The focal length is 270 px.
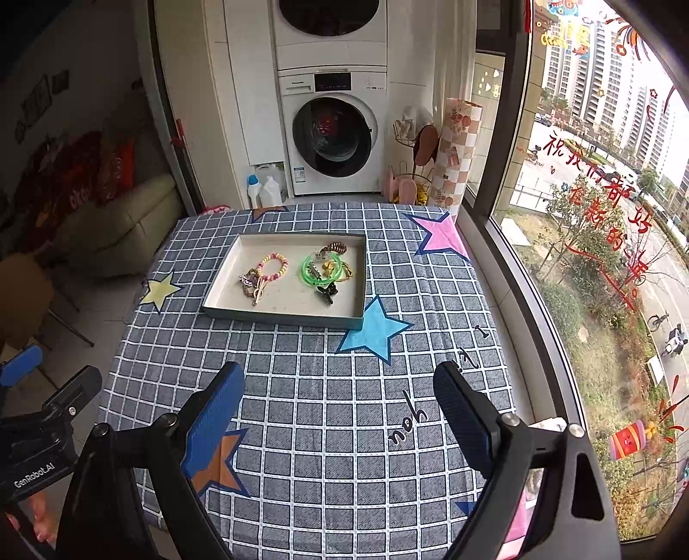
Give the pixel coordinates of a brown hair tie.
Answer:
(334, 248)

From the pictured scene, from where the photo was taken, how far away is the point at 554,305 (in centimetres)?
82.4

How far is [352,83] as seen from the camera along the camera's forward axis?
1.092 meters

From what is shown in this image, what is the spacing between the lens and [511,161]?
37.56 inches

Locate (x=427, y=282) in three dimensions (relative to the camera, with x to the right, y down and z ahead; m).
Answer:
(0.175, -0.023, 0.494)

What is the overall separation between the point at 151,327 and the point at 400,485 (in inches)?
20.96

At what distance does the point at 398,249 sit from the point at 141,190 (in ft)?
4.332

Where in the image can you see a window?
[603,216]

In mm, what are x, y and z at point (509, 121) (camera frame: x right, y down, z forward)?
(773, -777, 811)

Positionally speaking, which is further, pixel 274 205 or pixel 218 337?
pixel 274 205

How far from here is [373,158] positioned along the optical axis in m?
1.464

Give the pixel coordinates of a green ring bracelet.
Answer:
[321,270]

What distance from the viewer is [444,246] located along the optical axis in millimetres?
563

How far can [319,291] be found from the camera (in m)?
0.487

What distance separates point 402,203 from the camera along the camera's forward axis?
4.830 feet

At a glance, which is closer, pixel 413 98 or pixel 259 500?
pixel 259 500

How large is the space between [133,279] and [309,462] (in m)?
1.618

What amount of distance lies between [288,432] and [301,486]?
3.22 inches

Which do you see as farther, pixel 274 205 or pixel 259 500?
pixel 274 205

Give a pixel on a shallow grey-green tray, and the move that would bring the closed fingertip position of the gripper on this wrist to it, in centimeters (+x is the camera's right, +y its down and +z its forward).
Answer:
[282,317], offset (-9.0, 0.1, 29.7)

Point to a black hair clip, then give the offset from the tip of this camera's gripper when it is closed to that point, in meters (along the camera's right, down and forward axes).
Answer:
[326,294], offset (-0.020, -0.036, 0.342)

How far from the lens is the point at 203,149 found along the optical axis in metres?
1.063
